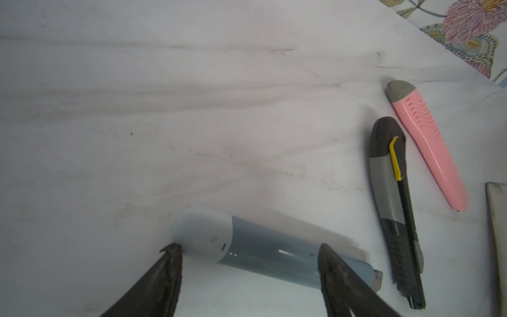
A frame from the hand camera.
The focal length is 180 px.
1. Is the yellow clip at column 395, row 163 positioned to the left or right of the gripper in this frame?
Right
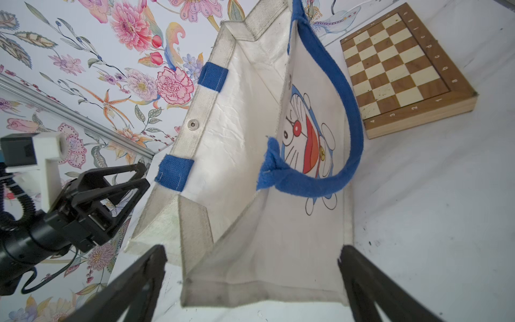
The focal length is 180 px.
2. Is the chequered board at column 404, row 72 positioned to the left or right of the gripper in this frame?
Right
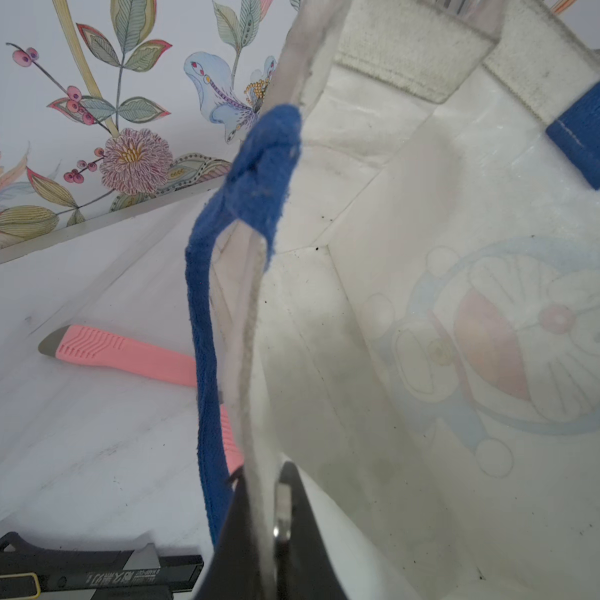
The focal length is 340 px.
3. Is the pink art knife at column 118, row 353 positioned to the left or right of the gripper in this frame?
Left
